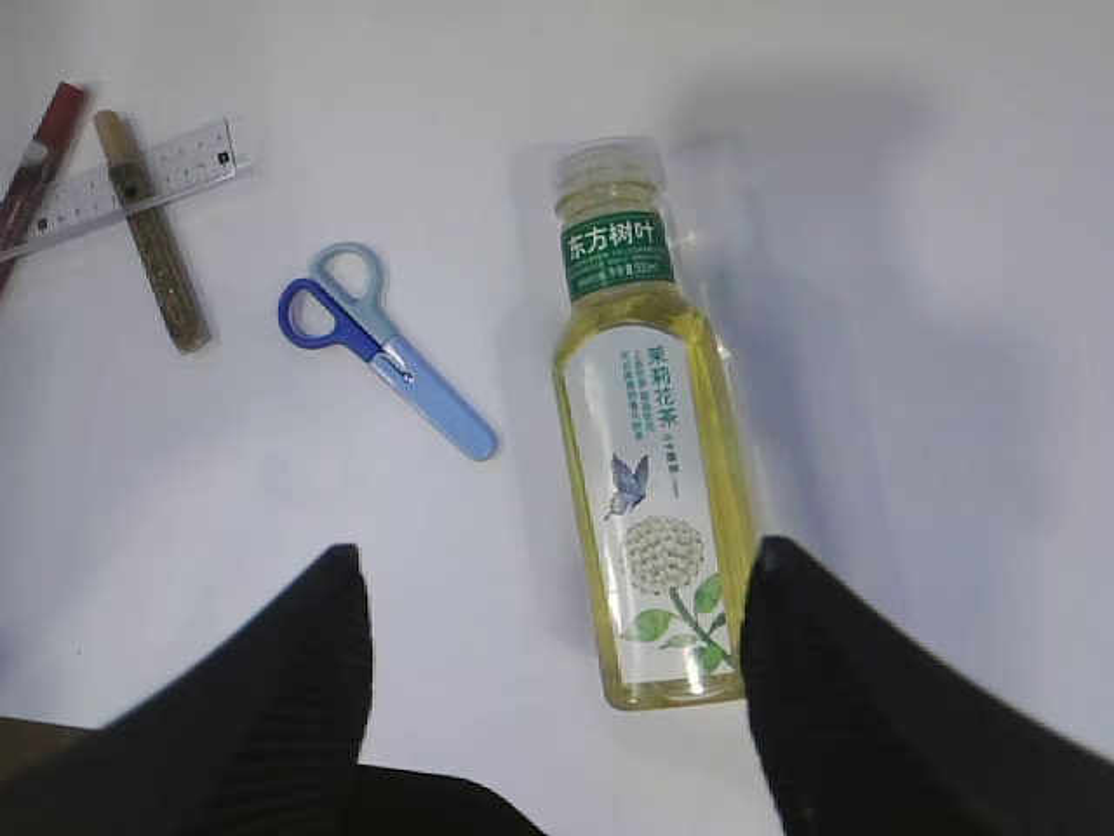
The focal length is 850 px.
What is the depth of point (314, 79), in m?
0.41
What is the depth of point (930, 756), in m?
0.07
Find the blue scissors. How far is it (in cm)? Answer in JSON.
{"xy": [366, 330], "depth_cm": 37.9}
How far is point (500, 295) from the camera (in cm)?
37.2
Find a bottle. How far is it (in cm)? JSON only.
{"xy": [644, 396], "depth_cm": 29.0}
